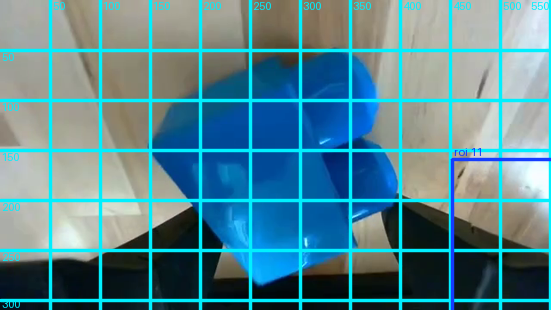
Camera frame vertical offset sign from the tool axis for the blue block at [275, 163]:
up
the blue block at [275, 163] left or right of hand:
left
